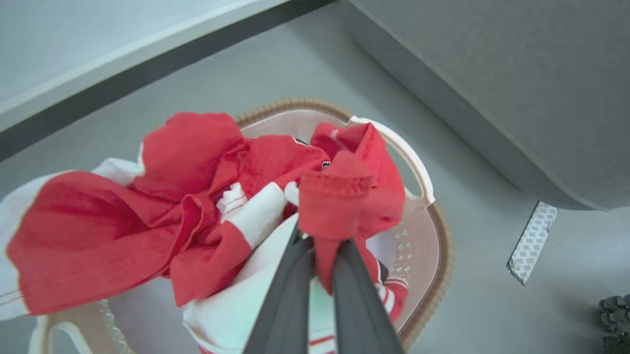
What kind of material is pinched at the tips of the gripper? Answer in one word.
Fabric
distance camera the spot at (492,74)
~0.301 m
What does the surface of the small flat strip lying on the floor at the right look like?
Silvery with a repeating pattern
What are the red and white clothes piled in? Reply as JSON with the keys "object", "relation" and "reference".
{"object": "red and white clothes", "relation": "in", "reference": "basket"}
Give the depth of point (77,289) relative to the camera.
~0.141 m
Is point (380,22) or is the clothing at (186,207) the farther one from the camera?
point (380,22)
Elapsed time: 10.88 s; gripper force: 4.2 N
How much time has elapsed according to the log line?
The elapsed time is 10.88 s.
